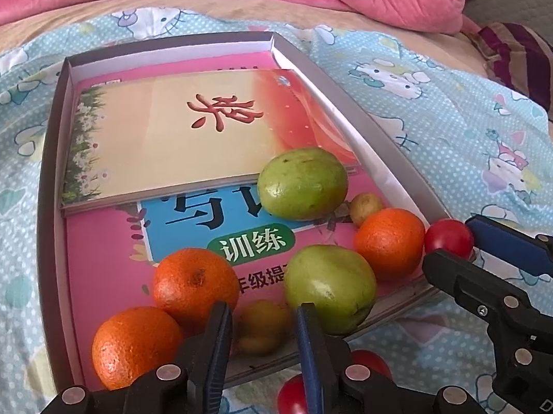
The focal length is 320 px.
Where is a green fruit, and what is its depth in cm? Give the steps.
Pixel: (303, 183)
Edges: (259, 191), (347, 178)
Span in pixels = sqrt((347 - 259)^2 + (191 - 178)^2) = 89 px
Actual span: about 5.1 cm
Distance = focal length * actual span / span in pixels = 320 * 5.1 / 89 = 18.3 cm
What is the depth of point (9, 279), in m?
0.13
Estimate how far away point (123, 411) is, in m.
0.06
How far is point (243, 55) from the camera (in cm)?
30.4
